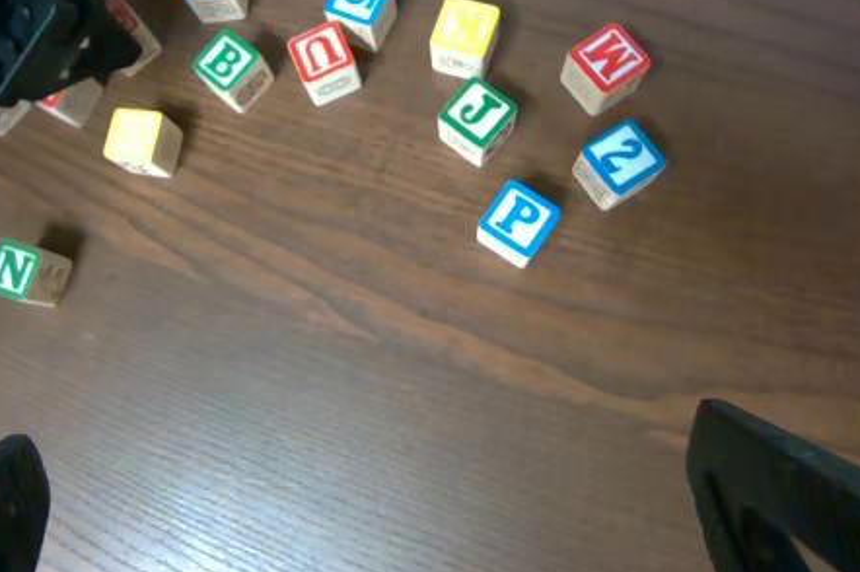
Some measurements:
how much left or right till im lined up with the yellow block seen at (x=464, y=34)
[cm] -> It comes to 6.0 centimeters right.
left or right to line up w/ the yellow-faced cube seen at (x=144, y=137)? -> For the yellow-faced cube seen at (x=144, y=137), it's left.
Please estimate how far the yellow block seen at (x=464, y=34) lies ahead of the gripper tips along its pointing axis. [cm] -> 27.8 centimeters forward.
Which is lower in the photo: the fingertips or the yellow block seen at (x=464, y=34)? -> The fingertips are lower in the photo.
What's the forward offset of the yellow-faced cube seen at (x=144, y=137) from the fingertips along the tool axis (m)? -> 0.273 meters more.
